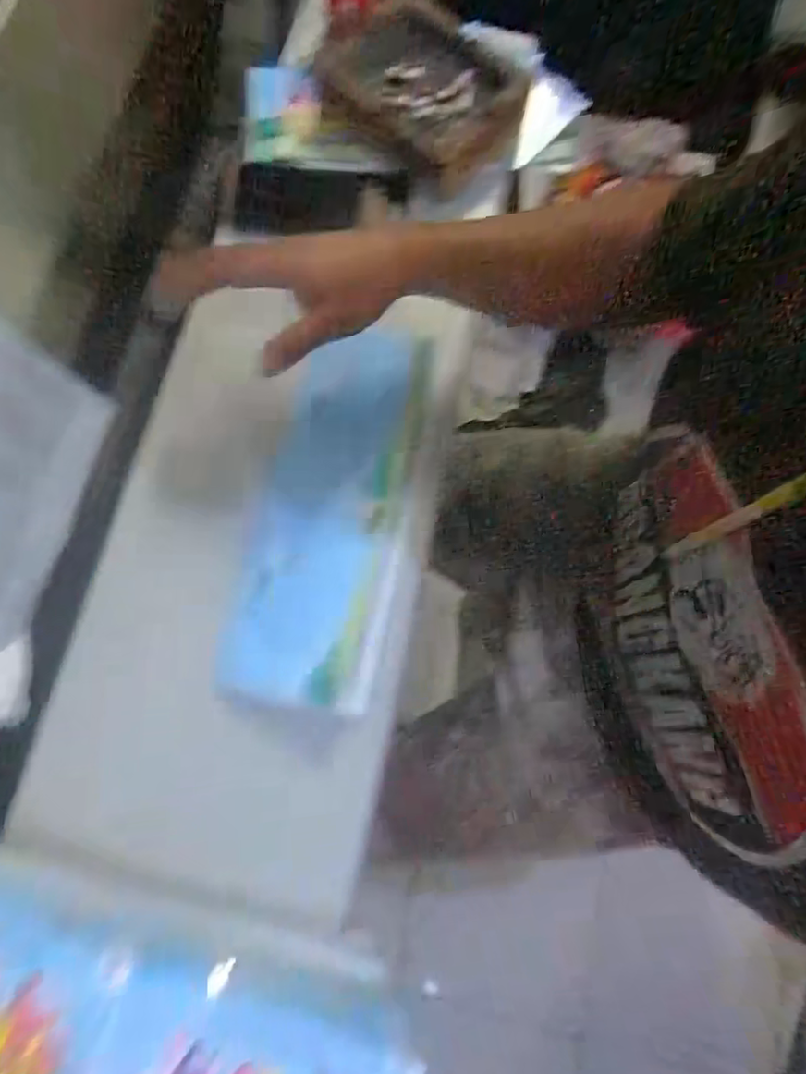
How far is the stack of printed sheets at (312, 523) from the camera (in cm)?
47.9
